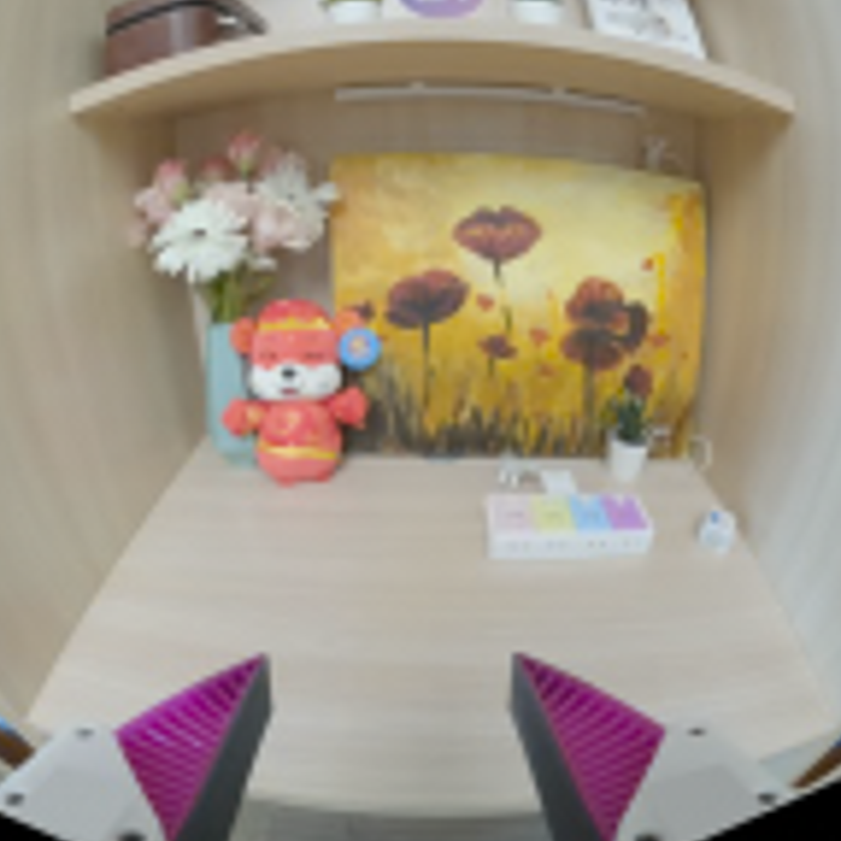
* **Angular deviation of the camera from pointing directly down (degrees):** 63°
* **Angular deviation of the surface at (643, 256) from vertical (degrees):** 11°
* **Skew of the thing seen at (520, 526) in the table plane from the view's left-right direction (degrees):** 1°
